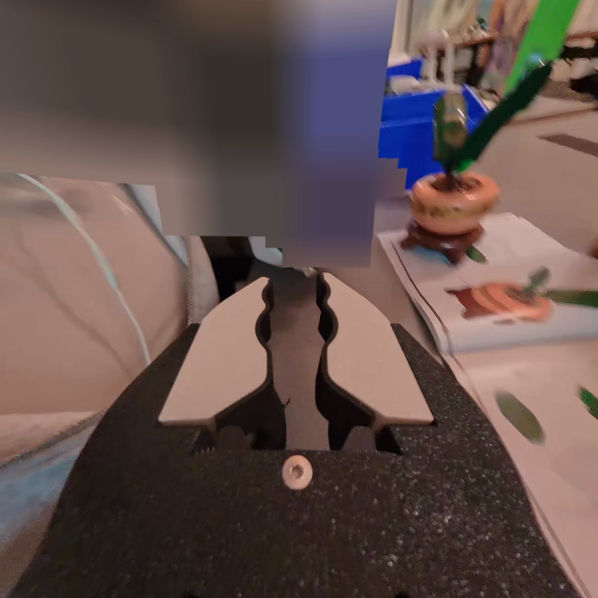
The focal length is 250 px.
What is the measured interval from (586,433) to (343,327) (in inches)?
7.21

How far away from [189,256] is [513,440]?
27.4cm

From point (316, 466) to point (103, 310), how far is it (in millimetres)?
188

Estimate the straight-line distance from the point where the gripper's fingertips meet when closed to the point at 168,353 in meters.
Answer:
0.080

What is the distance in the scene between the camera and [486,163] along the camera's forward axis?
1.526ft

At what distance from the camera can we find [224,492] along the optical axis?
0.046 metres

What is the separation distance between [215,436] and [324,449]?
132 mm

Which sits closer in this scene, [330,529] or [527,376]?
[330,529]

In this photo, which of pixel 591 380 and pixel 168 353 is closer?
pixel 168 353

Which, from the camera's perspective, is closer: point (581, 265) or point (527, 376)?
point (527, 376)

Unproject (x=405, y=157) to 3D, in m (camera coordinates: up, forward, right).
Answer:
(0.223, 0.394, 0.167)

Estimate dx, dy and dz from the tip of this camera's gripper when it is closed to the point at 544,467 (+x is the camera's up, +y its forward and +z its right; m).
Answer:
(-0.107, 0.001, 0.142)

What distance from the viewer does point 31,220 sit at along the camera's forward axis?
14.8 centimetres

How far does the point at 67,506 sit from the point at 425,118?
26.65 inches

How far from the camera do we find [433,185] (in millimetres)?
275

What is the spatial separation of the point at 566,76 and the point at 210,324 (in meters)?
4.628

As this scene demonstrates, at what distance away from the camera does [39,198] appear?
149 millimetres

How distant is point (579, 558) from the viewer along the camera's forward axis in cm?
11.8

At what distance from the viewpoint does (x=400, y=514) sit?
0.044 metres

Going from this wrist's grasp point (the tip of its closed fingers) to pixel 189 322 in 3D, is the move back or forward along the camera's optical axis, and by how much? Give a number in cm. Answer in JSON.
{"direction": "forward", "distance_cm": 7.5}

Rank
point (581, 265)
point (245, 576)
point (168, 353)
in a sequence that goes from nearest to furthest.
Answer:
point (245, 576)
point (168, 353)
point (581, 265)

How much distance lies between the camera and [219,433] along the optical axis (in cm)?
6.3

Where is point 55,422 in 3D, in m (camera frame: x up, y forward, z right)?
(-0.056, 0.113, -0.110)

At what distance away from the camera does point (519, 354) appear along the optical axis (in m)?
0.193

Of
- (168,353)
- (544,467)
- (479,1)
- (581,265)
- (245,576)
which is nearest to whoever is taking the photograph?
(245,576)

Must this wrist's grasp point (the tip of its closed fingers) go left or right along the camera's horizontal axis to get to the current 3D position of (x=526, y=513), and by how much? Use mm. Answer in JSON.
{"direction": "right", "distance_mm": 45}

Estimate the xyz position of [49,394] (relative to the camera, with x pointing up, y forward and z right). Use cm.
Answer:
(-5.1, 13.4, -13.3)
